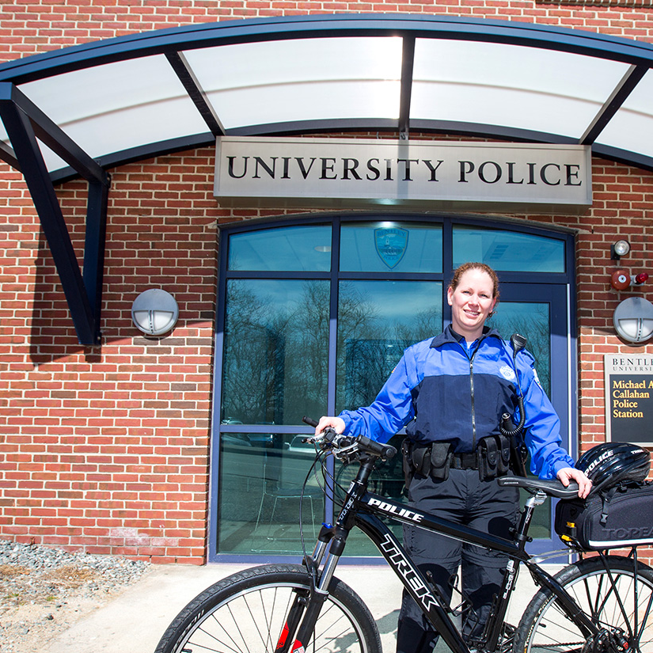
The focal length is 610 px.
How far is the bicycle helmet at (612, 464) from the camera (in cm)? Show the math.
Endpoints: (576, 468), (647, 450)
Physical span ≈ 28.3 cm
Apparent span = √((647 − 576)² + (468 − 450)²) = 73 px
Distance from the camera = focal length × physical span / apparent span = 610 × 28.3 / 73 = 236.5 cm
